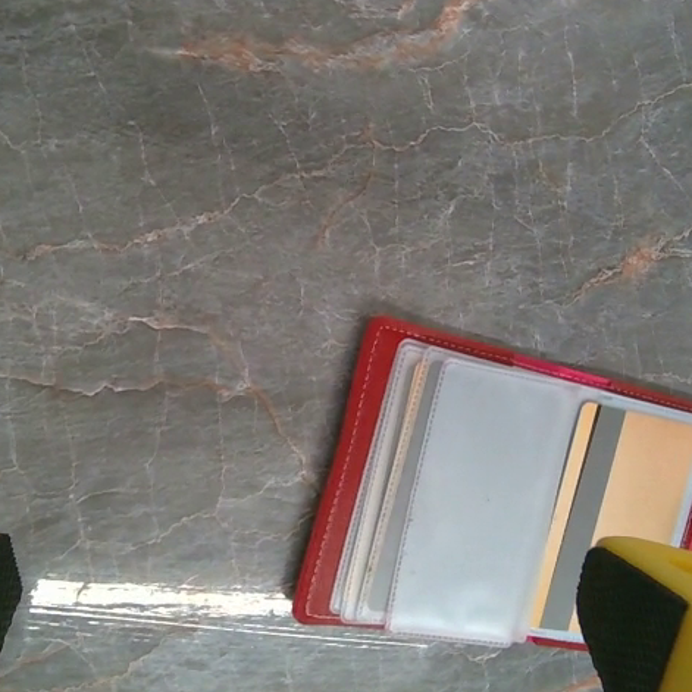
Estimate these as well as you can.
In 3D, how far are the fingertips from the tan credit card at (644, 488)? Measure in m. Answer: About 0.180 m.
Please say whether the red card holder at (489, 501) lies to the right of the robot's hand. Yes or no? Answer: Yes.
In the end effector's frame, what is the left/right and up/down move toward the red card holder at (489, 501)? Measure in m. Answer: 0.067 m to the right, 0.063 m down.
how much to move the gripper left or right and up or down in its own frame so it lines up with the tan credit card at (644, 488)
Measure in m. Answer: 0.130 m to the right, 0.069 m down.
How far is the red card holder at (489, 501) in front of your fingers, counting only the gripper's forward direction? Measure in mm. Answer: About 89 mm.
